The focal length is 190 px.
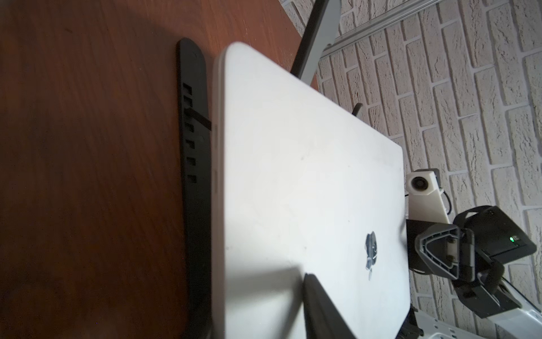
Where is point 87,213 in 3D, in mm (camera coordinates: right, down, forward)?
(-95, 19, 101)

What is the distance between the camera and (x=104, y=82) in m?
0.12

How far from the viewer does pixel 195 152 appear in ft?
0.54

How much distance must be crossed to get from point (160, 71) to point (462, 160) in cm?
81.0

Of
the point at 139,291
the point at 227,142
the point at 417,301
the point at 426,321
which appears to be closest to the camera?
the point at 227,142

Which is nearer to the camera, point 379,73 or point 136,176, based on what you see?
point 136,176

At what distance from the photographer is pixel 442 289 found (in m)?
0.63

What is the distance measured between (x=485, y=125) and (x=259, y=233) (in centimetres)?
81.4

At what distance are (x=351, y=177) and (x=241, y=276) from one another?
0.339ft

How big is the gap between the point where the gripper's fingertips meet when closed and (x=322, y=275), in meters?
0.03

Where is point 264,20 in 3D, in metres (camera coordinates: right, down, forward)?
(-0.005, -0.268, 0.352)

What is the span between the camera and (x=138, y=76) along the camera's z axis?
0.14 m

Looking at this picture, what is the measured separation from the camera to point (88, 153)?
0.11 m

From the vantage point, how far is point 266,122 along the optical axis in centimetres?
7.4

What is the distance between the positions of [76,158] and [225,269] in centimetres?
10.3

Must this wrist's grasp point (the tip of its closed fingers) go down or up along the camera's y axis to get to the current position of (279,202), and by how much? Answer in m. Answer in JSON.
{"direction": "up", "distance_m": 0.040}

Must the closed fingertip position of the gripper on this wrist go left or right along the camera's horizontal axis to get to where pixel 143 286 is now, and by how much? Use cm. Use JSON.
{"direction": "left", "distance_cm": 7.6}

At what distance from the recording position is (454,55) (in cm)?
56.8

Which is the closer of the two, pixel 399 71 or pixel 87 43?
pixel 87 43

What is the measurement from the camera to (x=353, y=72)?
0.70 metres

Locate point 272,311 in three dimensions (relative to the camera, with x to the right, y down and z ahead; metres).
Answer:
(0.002, 0.050, 0.074)

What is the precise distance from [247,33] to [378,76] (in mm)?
575

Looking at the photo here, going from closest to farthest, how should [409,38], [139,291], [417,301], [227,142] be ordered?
[227,142], [139,291], [409,38], [417,301]

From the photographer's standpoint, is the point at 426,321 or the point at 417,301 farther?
the point at 417,301

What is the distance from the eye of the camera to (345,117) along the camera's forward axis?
13.4cm

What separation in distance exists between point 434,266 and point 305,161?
0.900 ft

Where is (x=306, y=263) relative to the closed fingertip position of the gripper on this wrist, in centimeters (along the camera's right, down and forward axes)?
(1.9, -1.1, -0.4)
